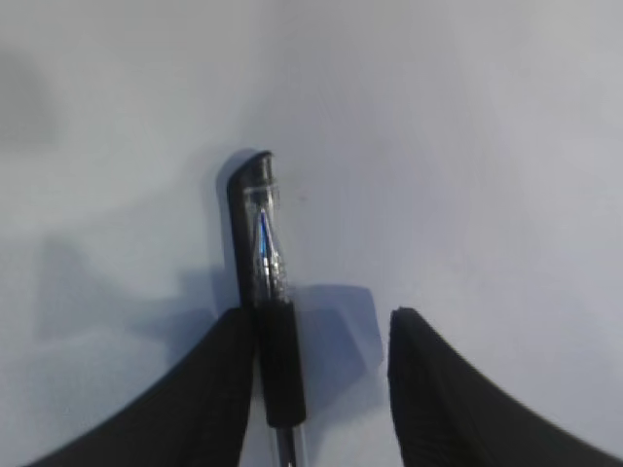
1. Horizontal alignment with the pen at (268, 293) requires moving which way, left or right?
Going by the photo, left.
